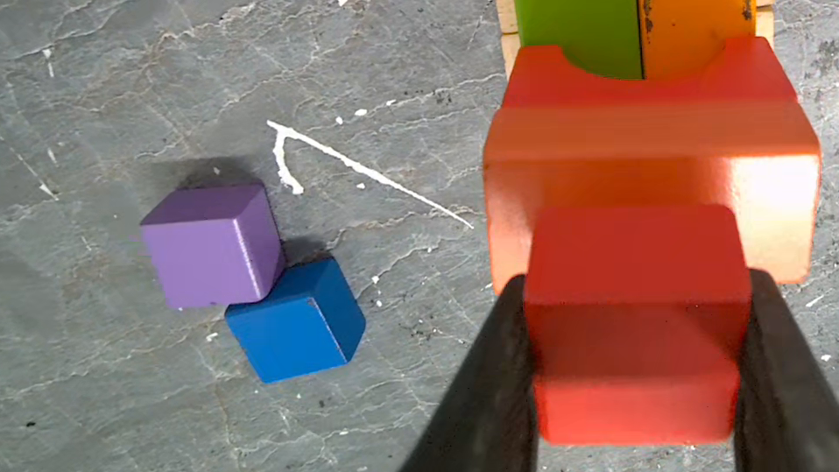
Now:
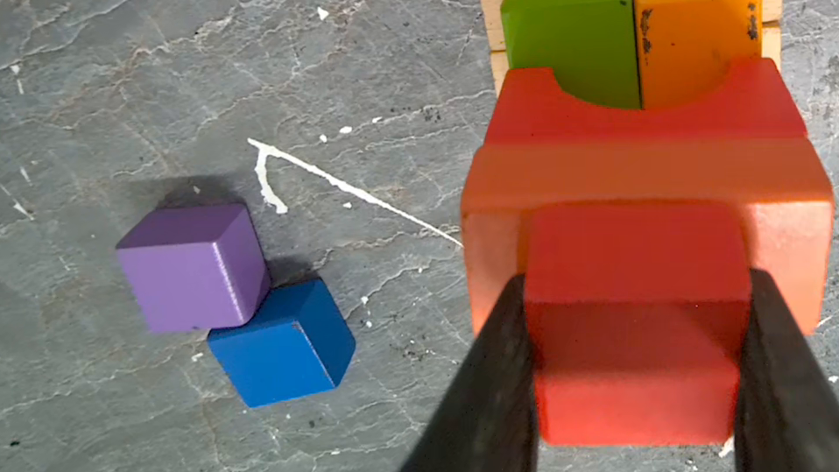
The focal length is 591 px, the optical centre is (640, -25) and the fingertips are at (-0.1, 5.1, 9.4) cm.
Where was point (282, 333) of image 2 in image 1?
[298, 308]
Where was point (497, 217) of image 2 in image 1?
[512, 172]
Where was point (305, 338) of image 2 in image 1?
[319, 313]
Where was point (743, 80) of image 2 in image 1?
[738, 55]
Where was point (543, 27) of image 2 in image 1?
[552, 7]
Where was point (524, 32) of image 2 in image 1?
[534, 13]
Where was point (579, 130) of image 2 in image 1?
[587, 99]
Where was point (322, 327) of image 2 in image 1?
[335, 304]
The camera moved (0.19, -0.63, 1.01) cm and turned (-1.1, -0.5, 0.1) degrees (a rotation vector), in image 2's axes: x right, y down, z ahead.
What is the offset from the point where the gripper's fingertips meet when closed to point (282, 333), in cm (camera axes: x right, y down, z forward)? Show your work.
Same point in image 1: (298, 308)
Lens distortion: small
With the camera's turn undone = (298, 308) rotated by (1.1, 0.5, -0.1) degrees = (309, 292)
Shift in y = 292 - 333 = -41 px
Pixels from centre = 292 - (-25) = 317 px
Depth = (focal length · move down - pixels from centre · move ahead) / shift = (591 · (-0.63) - 317 · 1.01) / (-41) = (-372.33 - 320.17) / (-41) = -692.5 / (-41) = 16.9 cm
Right of the camera ≈ -10.3 cm
Down from the camera ≈ 9.6 cm
Offset = (right, down, depth) - fingertips = (-10.3, 9.6, 16.9) - (-0.1, 5.1, 9.4) = (-10.2, 4.5, 7.5) cm
Would the fingertips close on that exact spot? no
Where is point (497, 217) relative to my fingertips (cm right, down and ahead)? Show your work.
Same point in image 1: (512, 172)
Lens distortion: small
With the camera's turn undone = (512, 172) rotated by (1.1, 0.5, -0.1) degrees = (518, 159)
Shift in y = 159 - 217 = -58 px
Pixels from centre = 159 - (-25) = 184 px
Depth = (focal length · move down - pixels from centre · move ahead) / shift = (591 · (-0.63) - 184 · 1.01) / (-58) = (-372.33 - 185.84) / (-58) = -558.17 / (-58) = 9.6 cm
Right of the camera ≈ -2.3 cm
Down from the camera ≈ 3.7 cm
Offset = (right, down, depth) - fingertips = (-2.3, 3.7, 9.6) - (-0.1, 5.1, 9.4) = (-2.2, -1.4, 0.2) cm
Would the fingertips close on that exact spot? maybe
